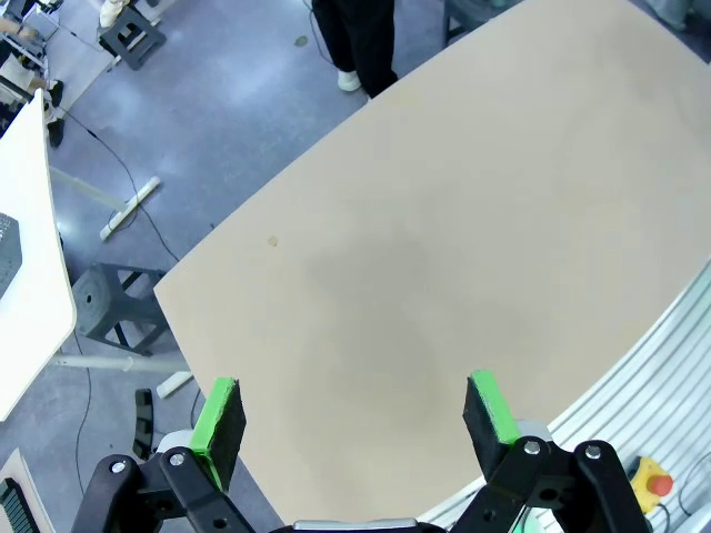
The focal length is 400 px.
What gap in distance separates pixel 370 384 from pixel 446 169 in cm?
35.7

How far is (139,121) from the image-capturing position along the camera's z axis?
219.3cm

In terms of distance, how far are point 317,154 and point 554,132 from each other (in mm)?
415

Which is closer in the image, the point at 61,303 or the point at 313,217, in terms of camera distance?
the point at 313,217

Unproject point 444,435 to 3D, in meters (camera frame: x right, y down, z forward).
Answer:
(0.131, 0.230, 0.537)

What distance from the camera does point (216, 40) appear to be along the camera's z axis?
7.098 ft

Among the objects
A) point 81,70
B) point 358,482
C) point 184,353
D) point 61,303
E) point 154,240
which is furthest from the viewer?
point 81,70

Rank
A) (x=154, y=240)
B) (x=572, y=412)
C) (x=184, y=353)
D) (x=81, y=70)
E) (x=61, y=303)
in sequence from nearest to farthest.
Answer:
(x=572, y=412) < (x=184, y=353) < (x=61, y=303) < (x=154, y=240) < (x=81, y=70)

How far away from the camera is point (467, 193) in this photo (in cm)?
60.6

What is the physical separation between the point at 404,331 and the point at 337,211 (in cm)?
22.6

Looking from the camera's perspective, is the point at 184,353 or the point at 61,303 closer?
the point at 184,353

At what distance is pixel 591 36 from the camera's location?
603mm

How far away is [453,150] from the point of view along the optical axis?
2.059 ft

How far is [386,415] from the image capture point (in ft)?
1.858

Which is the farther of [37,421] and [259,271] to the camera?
[37,421]

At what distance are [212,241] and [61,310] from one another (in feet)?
1.634

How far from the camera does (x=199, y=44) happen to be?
7.250 ft

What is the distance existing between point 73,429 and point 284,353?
6.880 ft

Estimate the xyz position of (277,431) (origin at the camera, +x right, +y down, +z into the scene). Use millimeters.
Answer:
(-122, 250, 605)

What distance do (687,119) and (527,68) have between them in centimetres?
33.1

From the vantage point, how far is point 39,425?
6.340 ft

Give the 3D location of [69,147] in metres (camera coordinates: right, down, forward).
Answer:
(-2.160, -0.971, 2.421)

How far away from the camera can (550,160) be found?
58.0 centimetres
